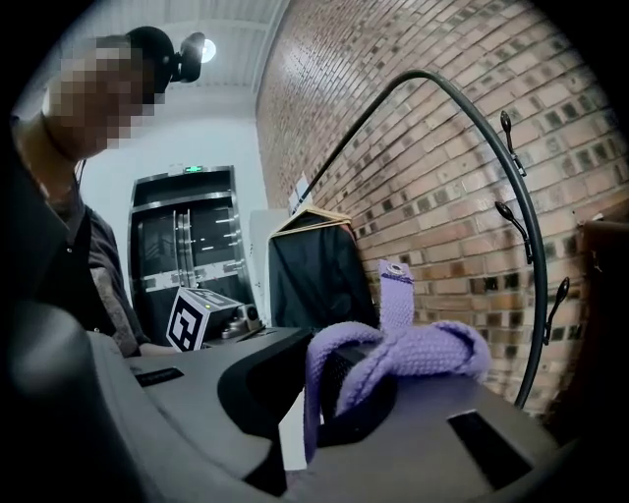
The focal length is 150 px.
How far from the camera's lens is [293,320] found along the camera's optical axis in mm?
673

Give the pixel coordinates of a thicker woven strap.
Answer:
(431, 349)

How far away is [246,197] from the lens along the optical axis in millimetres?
2363

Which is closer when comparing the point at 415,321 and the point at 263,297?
the point at 415,321

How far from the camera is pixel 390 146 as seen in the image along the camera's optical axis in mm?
502

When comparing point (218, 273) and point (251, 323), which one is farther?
point (218, 273)

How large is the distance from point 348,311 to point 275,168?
1.94 metres

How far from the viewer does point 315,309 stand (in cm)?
69.3

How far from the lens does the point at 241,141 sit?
8.135 ft

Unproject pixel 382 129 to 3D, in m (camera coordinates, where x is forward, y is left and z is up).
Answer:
(0.504, -0.295, 0.525)

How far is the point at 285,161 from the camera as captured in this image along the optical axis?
4.886ft

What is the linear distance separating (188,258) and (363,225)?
2.51 meters

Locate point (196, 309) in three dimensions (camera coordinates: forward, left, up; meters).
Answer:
(0.114, 0.113, -0.057)

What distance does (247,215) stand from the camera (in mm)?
2326

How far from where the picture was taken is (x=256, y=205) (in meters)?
2.42

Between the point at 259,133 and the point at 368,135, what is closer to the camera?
the point at 368,135

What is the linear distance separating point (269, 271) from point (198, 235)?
2.12 meters

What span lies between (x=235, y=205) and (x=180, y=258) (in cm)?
122.4
